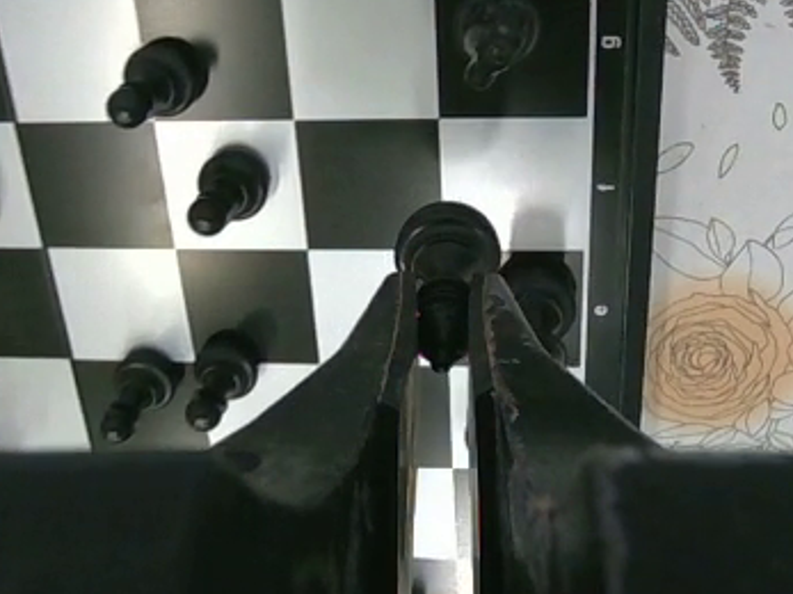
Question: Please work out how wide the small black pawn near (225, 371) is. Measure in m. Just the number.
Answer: 0.014

